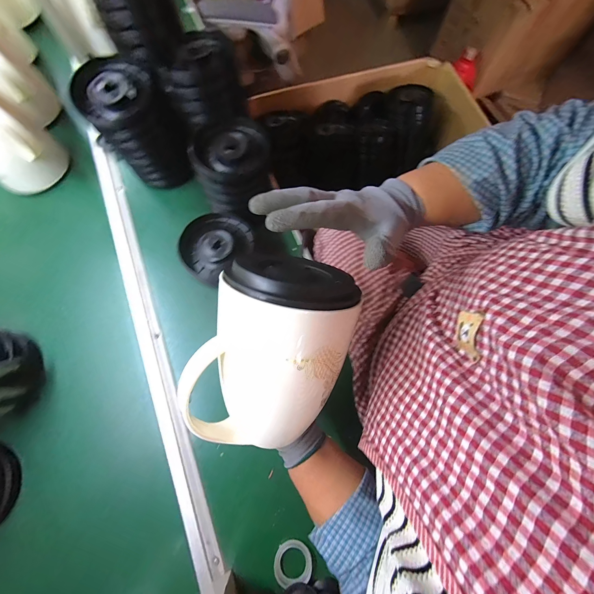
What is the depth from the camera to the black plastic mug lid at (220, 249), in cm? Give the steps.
Edge pixels: (245, 221), (193, 276)
True size across the view ~ 14.2 cm
Size in pixels = sqrt((245 - 193)**2 + (276 - 221)**2) = 76 px
Focal length ~ 270 px
Distance from the camera = focal length * true size / size in pixels = 270 * 14.2 / 76 = 50.4 cm
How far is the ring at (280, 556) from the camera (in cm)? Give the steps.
Edge pixels: (287, 540), (287, 588)
True size across the view ~ 7.3 cm
Size in pixels = 588 - 540 = 48 px
Distance from the camera = focal length * true size / size in pixels = 270 * 7.3 / 48 = 41.1 cm
